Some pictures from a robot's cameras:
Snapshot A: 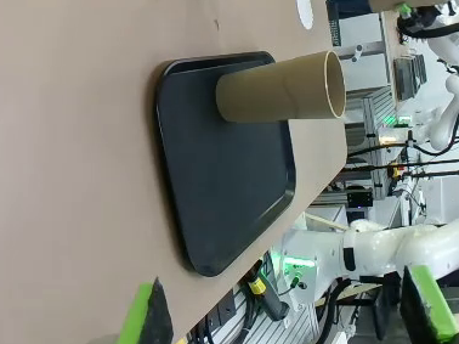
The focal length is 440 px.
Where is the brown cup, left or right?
right
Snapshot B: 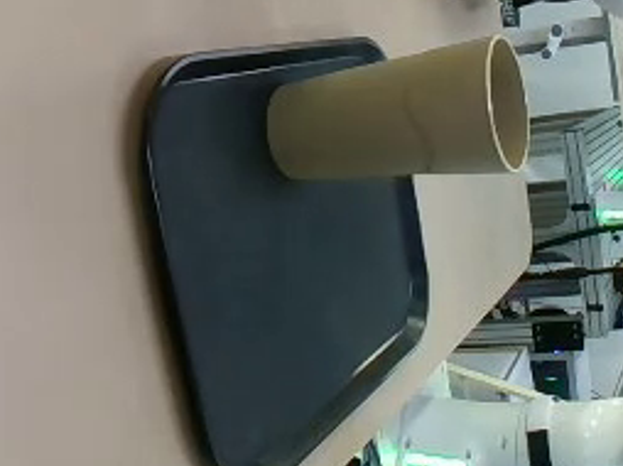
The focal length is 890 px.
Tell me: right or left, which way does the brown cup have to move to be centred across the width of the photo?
left
